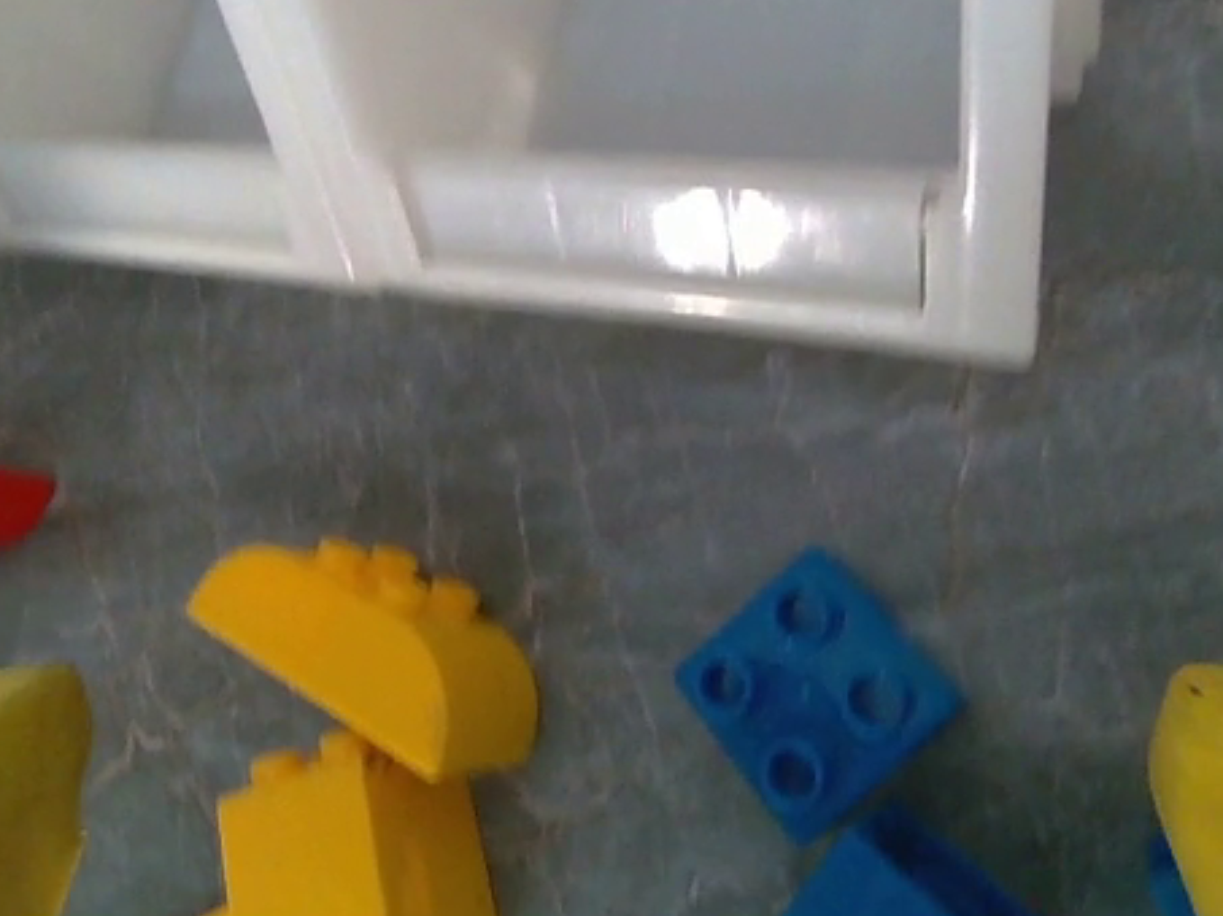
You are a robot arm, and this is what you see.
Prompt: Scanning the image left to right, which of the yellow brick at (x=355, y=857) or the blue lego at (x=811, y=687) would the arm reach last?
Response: the blue lego

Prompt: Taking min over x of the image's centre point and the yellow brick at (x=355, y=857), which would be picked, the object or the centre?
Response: the object

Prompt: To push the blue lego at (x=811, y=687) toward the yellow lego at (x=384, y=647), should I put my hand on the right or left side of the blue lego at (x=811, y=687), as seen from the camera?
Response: right

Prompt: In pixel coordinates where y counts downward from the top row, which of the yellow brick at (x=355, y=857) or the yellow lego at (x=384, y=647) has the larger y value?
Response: the yellow brick

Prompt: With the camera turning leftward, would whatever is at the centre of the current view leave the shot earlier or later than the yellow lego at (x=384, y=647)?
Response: earlier

